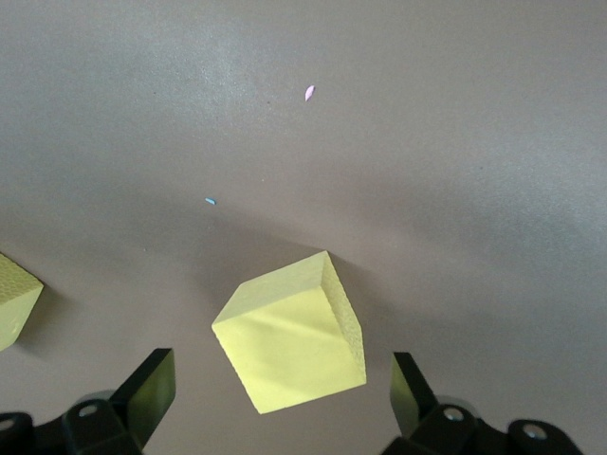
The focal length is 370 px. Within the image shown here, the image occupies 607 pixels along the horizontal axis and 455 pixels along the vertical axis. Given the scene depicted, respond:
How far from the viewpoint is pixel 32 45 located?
8.97 inches

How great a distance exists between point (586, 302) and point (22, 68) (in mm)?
385

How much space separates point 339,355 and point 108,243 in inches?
6.97

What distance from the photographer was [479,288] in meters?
0.233

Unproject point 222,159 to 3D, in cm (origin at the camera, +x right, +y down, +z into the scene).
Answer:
(-5.3, -4.5, 23.2)

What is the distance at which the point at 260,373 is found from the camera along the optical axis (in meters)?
0.197

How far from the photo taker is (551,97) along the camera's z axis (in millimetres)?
202

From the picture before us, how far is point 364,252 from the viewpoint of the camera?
236 mm

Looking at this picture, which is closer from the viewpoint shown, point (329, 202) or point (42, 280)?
point (329, 202)

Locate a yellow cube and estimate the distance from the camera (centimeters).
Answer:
(292,332), 18.9 centimeters

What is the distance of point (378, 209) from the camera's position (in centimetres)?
22.8

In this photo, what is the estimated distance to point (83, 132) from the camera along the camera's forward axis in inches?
9.35

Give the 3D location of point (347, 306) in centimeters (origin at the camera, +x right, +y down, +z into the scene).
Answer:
(2.6, 4.7, 23.1)

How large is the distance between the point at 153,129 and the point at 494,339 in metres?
0.260

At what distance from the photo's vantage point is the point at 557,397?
245 mm

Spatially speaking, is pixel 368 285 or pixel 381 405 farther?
pixel 381 405

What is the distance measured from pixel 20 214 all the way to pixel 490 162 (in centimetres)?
31.4
